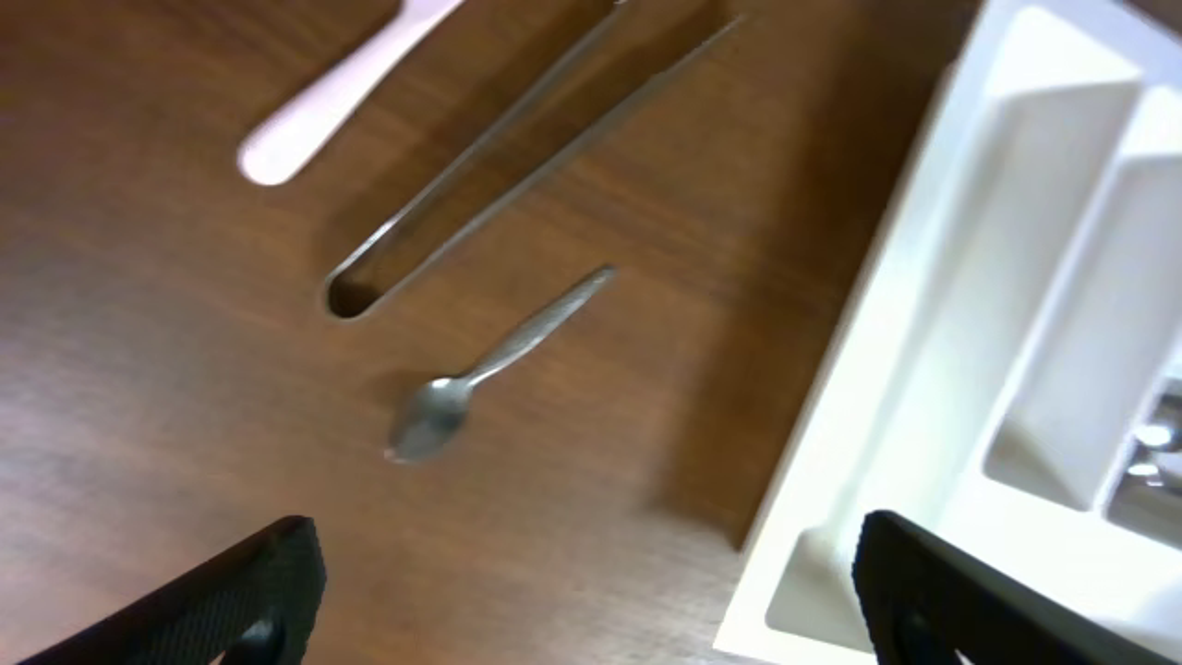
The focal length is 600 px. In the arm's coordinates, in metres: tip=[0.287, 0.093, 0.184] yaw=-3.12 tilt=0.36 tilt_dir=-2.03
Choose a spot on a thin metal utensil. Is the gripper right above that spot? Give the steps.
Thin metal utensil: pixel (658, 80)
Going straight down, the gripper lands at: (520, 350)
Gap right in the image: about 0.065 m
Gap up in the image: about 0.127 m
Image right, in the arm's axes = (cos(yaw), sin(yaw)) = (cos(-3.12), sin(-3.12)) = (-1.000, -0.022)
Image up, in the arm's axes = (-sin(yaw), cos(yaw)) = (0.022, -1.000)
Move = gap right * image right + gap up * image up = 0.065 * (-1.000, -0.022) + 0.127 * (0.022, -1.000) = (-0.062, -0.128) m
New position = tip + move = (0.287, 0.093) + (-0.062, -0.128) = (0.225, -0.035) m
Distance to move = sqrt((-0.062)^2 + (-0.128)^2) = 0.142 m
Lined up (within 0.02 m)? 0.142 >= 0.02, so no
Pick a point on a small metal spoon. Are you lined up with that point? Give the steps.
Small metal spoon: pixel (436, 412)
Going straight down, the gripper lands at: (520, 350)
Gap right in the image: about -0.041 m
Gap up in the image: about -0.029 m
Image right, in the arm's axes = (cos(yaw), sin(yaw)) = (cos(-3.12), sin(-3.12)) = (-1.000, -0.022)
Image up, in the arm's axes = (-sin(yaw), cos(yaw)) = (0.022, -1.000)
Move = gap right * image right + gap up * image up = -0.041 * (-1.000, -0.022) + (-0.029) * (0.022, -1.000) = (0.040, 0.030) m
New position = tip + move = (0.287, 0.093) + (0.040, 0.030) = (0.327, 0.123) m
Distance to move = sqrt(0.040^2 + 0.030^2) = 0.050 m
Lined up (within 0.02 m)? 0.050 >= 0.02, so no
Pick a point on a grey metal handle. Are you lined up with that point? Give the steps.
Grey metal handle: pixel (547, 320)
Going straight down, the gripper lands at: (520, 350)
Gap right in the image: about 0.012 m
Gap up in the image: about 0.014 m
Image right, in the arm's axes = (cos(yaw), sin(yaw)) = (cos(-3.12), sin(-3.12)) = (-1.000, -0.022)
Image up, in the arm's axes = (-sin(yaw), cos(yaw)) = (0.022, -1.000)
Move = gap right * image right + gap up * image up = 0.012 * (-1.000, -0.022) + 0.014 * (0.022, -1.000) = (-0.012, -0.014) m
New position = tip + move = (0.287, 0.093) + (-0.012, -0.014) = (0.275, 0.079) m
Distance to move = sqrt((-0.012)^2 + (-0.014)^2) = 0.018 m
Lined up (within 0.02 m)? 0.018 < 0.02, so yes
